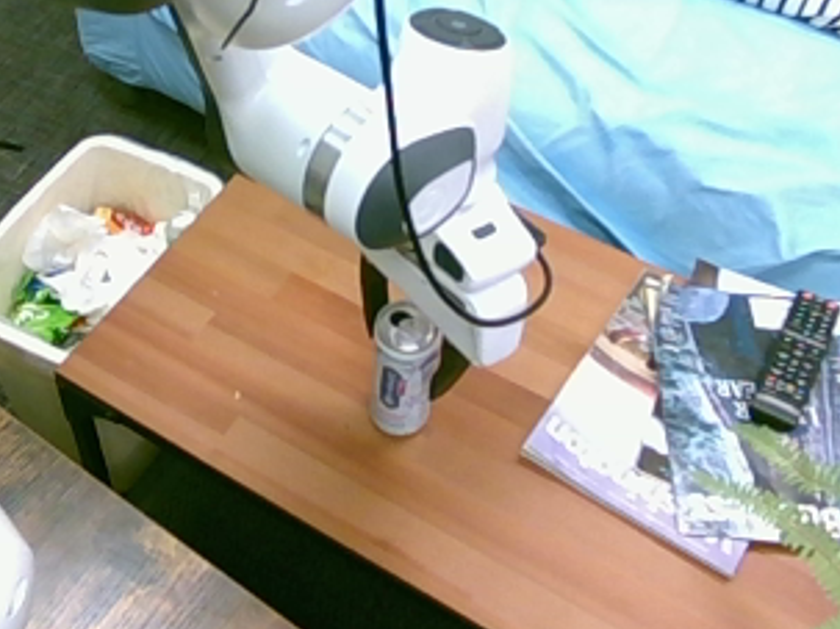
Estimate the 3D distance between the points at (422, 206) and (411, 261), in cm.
17.0
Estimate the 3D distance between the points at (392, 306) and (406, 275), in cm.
9.2
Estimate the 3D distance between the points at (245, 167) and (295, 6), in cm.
25.5
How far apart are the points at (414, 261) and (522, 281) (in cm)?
9.4
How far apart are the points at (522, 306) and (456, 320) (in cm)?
5.5
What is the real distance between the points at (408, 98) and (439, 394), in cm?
31.7
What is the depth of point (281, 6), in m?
0.523
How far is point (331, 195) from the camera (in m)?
0.714
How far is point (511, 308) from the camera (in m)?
0.811
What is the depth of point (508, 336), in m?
0.824
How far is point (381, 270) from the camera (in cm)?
94.0
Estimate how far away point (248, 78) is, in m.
0.726
